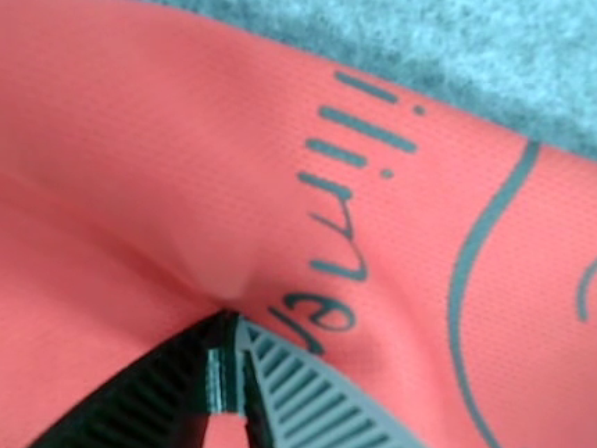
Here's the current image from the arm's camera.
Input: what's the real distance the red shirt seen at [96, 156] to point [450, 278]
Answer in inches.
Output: About 2.9in.
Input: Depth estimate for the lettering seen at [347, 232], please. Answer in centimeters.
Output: About 12.2cm from the camera.
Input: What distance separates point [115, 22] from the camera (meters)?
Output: Around 0.106m.
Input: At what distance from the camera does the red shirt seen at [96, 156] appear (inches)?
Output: That's 4.3in.
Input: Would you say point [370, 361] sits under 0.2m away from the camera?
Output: Yes.
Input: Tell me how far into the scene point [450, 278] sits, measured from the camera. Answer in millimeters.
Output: About 129mm from the camera.
